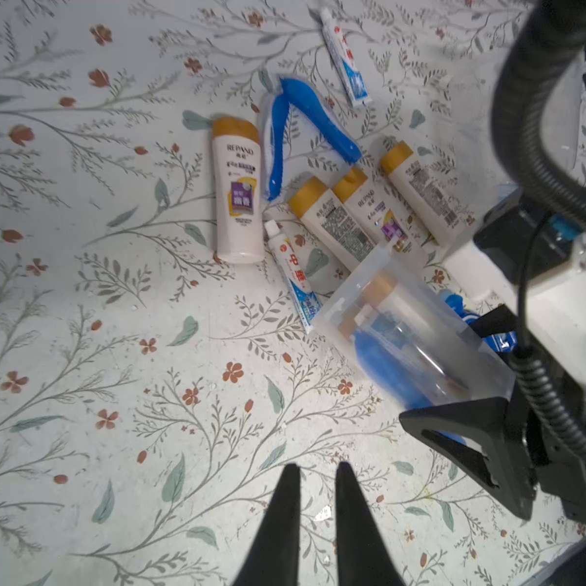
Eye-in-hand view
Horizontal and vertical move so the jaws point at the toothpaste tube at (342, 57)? Right 32 mm / up 140 mm
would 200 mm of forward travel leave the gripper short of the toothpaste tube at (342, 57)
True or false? True
